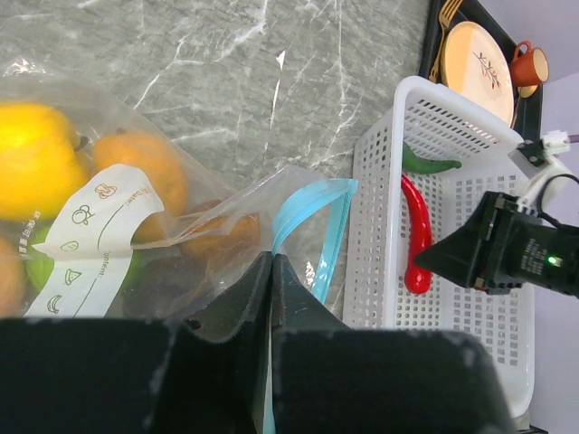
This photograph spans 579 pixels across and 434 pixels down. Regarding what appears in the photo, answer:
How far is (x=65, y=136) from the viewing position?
0.839ft

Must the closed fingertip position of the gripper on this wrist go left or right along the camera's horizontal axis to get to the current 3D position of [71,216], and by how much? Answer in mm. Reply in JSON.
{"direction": "left", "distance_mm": 131}

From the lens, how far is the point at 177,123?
32.9 cm

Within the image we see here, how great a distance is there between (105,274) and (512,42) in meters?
0.777

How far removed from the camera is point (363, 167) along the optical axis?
0.409 m

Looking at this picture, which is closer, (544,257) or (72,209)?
(72,209)

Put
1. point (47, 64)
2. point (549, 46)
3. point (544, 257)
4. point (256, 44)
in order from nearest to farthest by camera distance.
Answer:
point (47, 64)
point (544, 257)
point (256, 44)
point (549, 46)

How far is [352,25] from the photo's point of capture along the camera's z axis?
0.463 metres

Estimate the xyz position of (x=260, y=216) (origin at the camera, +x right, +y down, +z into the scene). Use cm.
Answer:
(-2.8, -0.3, 35.9)

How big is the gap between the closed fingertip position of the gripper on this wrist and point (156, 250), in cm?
18.1

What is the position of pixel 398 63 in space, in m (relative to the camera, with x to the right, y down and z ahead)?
(0.159, -0.224, 0.506)

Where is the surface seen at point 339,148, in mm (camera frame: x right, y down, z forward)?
(63, -86, 433)

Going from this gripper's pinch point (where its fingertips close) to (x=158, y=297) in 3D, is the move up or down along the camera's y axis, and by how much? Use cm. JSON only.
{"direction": "down", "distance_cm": 5.0}

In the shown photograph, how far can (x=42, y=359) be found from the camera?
0.103 feet

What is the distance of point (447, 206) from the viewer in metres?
0.528

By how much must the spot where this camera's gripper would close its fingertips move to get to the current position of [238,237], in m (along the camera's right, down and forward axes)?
(-0.042, 0.000, 0.194)

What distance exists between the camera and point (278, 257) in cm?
13.7

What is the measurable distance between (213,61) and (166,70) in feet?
0.166

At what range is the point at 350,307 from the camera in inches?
15.21

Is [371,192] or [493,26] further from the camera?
[493,26]

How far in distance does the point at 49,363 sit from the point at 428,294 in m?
0.515

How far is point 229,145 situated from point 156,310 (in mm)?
170

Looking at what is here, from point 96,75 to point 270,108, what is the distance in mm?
169

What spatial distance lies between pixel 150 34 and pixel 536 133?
73.3 centimetres

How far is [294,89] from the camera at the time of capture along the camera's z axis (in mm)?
404

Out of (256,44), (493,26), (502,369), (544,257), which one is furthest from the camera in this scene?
(493,26)

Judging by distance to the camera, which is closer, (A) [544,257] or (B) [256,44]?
(A) [544,257]
